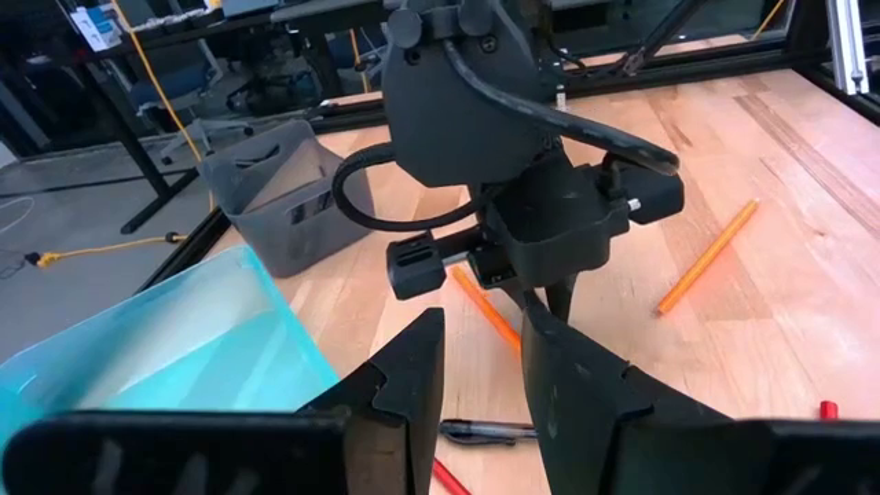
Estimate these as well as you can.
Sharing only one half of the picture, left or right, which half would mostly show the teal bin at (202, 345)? left
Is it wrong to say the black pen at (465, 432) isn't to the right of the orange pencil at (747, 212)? no
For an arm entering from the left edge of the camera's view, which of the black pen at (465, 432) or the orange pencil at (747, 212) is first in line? the black pen
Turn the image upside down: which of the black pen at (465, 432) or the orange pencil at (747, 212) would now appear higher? the black pen
